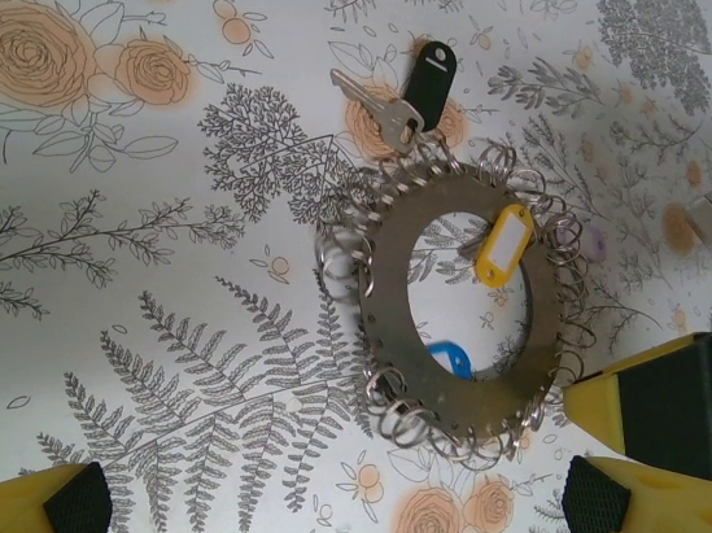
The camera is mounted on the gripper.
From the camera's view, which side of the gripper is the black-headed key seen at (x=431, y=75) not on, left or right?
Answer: Left.
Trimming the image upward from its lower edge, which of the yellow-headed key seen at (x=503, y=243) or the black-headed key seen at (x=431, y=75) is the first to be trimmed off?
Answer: The yellow-headed key.
